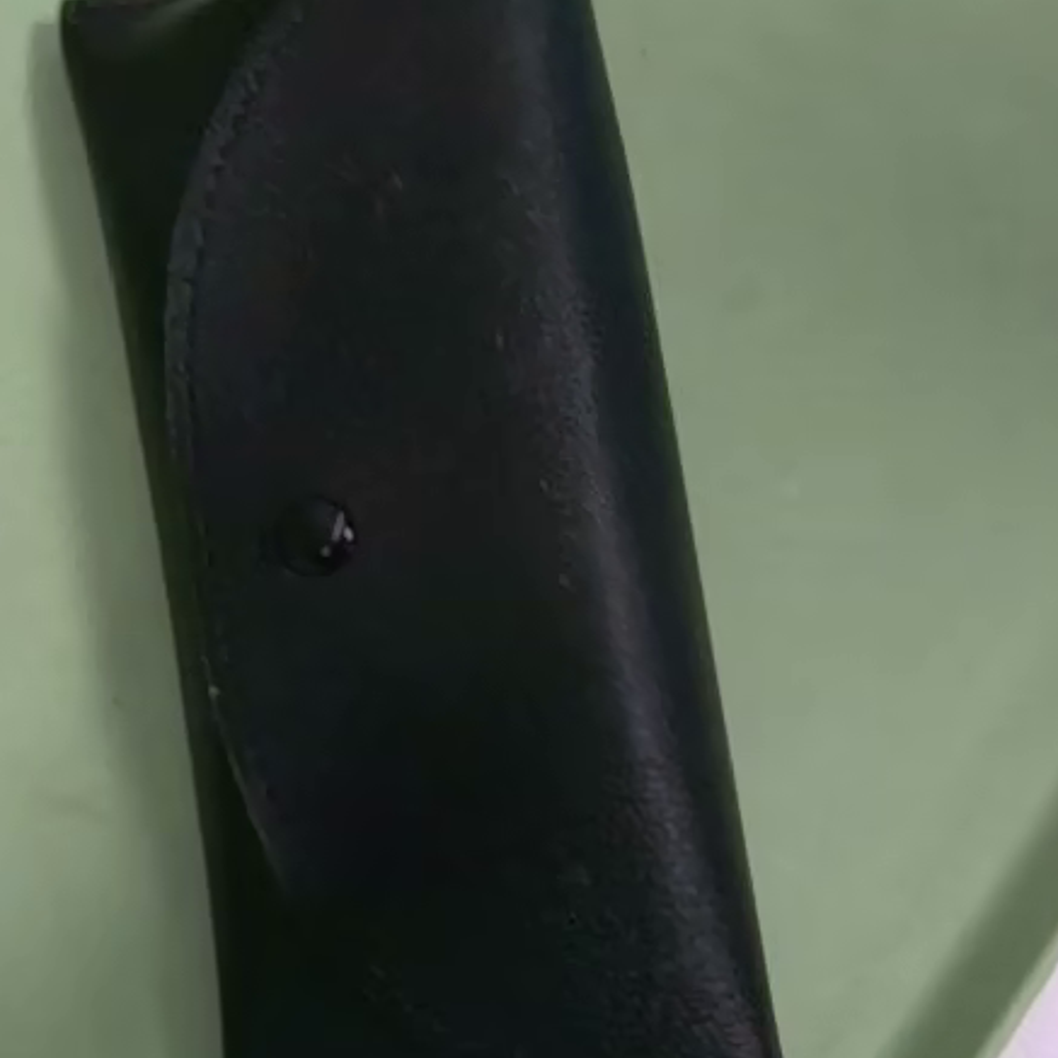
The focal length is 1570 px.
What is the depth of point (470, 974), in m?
0.187
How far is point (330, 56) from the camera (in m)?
0.197
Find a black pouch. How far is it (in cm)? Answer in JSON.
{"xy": [490, 962], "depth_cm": 18.7}
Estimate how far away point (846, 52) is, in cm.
24.6
